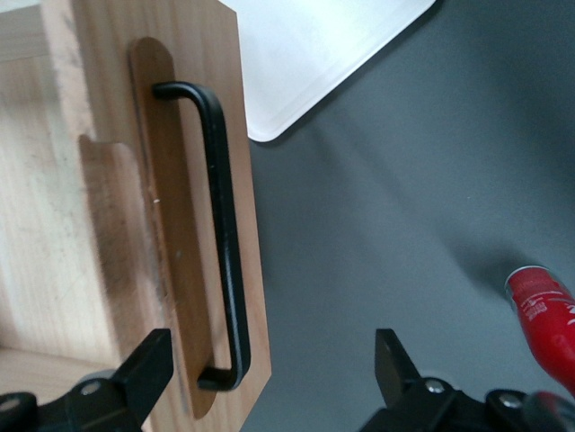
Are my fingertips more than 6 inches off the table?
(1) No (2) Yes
2
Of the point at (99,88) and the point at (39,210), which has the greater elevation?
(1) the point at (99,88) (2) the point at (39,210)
1
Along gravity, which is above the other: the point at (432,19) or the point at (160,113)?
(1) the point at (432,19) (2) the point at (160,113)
2
